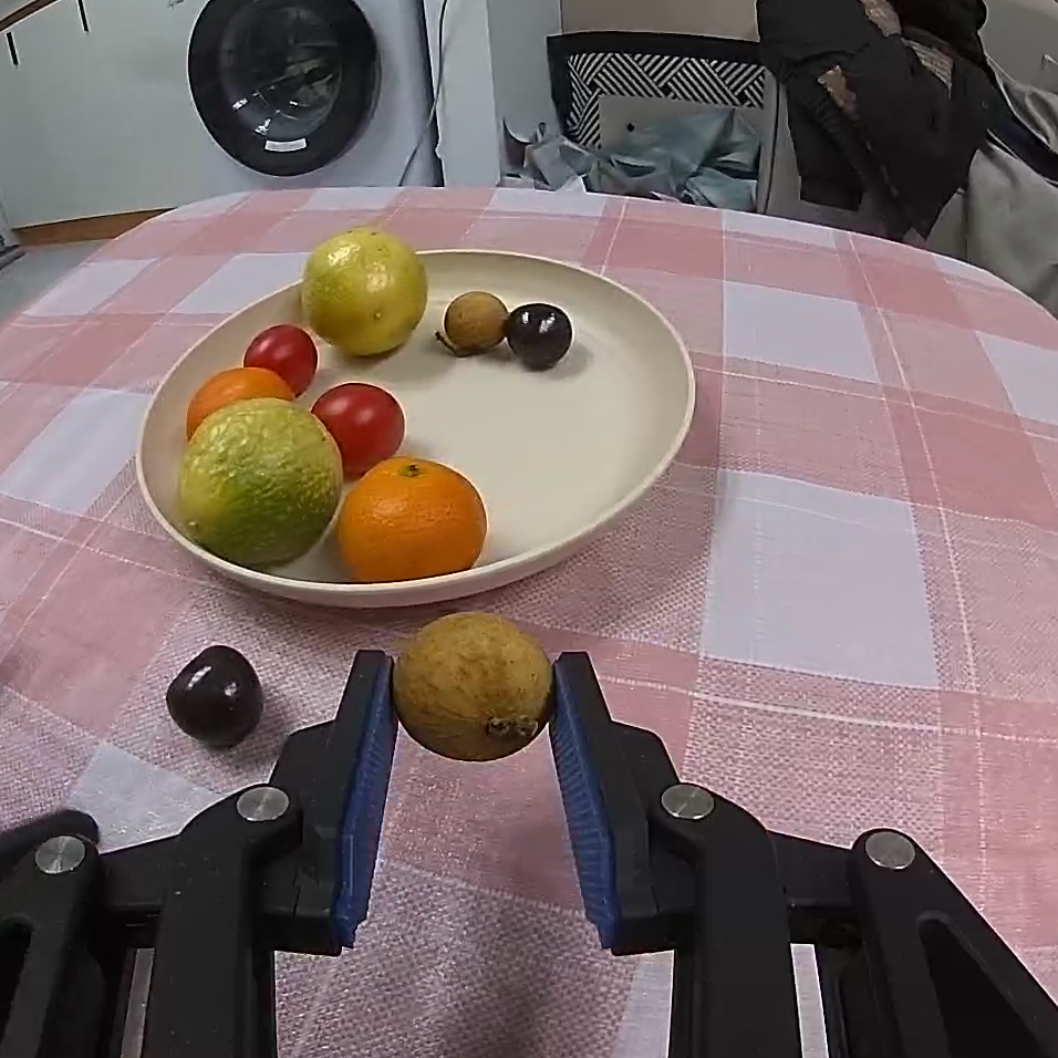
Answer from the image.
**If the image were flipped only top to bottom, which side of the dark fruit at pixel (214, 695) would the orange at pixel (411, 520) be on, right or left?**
right

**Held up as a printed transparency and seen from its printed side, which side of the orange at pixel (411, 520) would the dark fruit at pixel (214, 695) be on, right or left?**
left

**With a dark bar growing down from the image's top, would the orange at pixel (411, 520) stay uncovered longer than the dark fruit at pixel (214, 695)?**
no

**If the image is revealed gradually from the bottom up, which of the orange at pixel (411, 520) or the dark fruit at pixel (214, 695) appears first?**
the dark fruit

